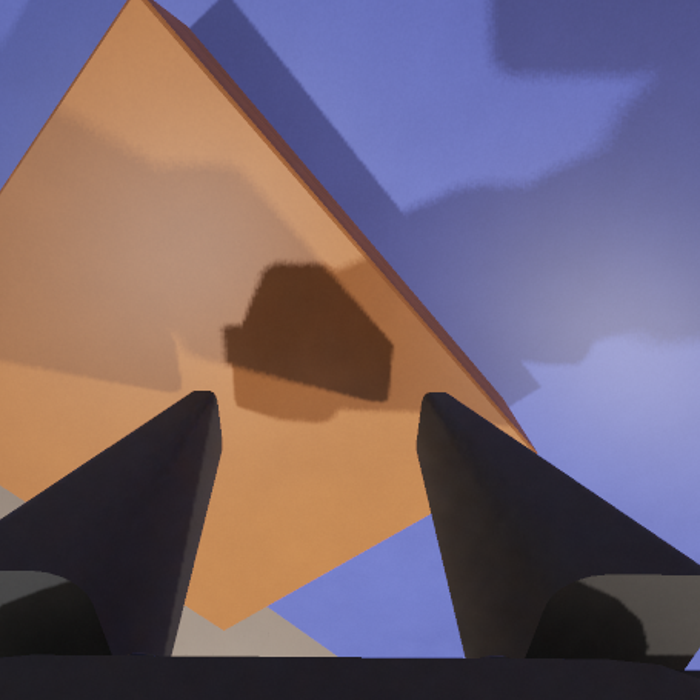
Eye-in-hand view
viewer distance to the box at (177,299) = 10.2cm
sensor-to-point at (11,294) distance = 10.0cm
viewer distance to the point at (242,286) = 10.1cm
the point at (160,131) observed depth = 8.6cm
